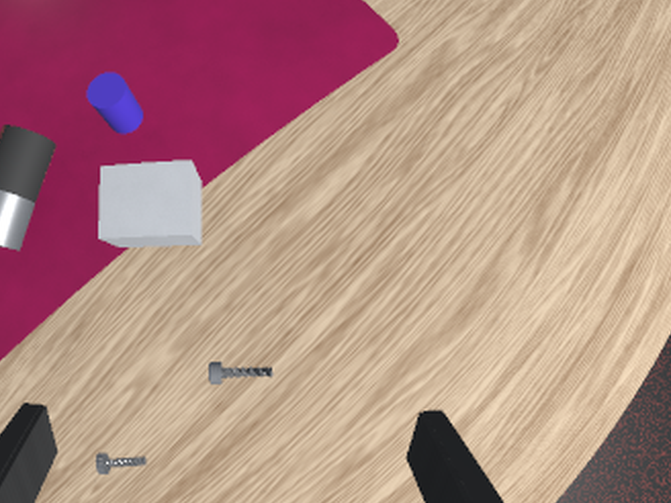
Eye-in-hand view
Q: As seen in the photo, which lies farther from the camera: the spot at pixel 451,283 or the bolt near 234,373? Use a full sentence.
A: Of the spot at pixel 451,283 and the bolt near 234,373, the one farther from the camera is the spot at pixel 451,283.
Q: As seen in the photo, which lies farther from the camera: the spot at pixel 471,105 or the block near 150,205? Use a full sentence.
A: Of the spot at pixel 471,105 and the block near 150,205, the one farther from the camera is the spot at pixel 471,105.
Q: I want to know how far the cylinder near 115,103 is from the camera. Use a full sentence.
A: From the viewpoint of this photo, the cylinder near 115,103 is 0.188 meters away.
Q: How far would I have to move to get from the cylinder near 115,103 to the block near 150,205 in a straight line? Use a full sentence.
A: The 3D distance between the cylinder near 115,103 and the block near 150,205 comes to 0.055 meters.
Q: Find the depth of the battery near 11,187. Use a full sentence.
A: The z-distance from the camera to the battery near 11,187 is 0.180 meters.
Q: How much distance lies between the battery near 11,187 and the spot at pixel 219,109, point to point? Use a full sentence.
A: The distance separating the battery near 11,187 and the spot at pixel 219,109 is roughly 0.117 meters.
